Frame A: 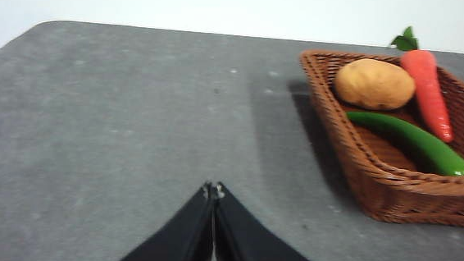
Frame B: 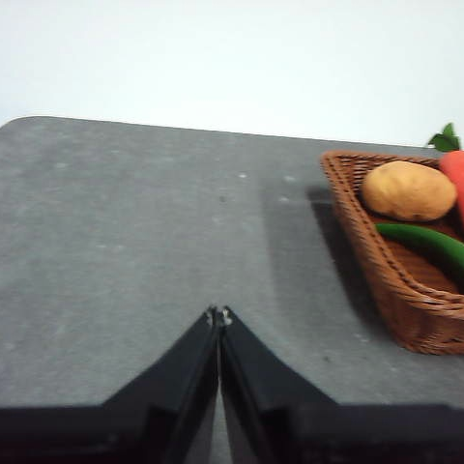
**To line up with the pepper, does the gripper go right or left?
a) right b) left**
a) right

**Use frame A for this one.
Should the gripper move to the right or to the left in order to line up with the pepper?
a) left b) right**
b) right

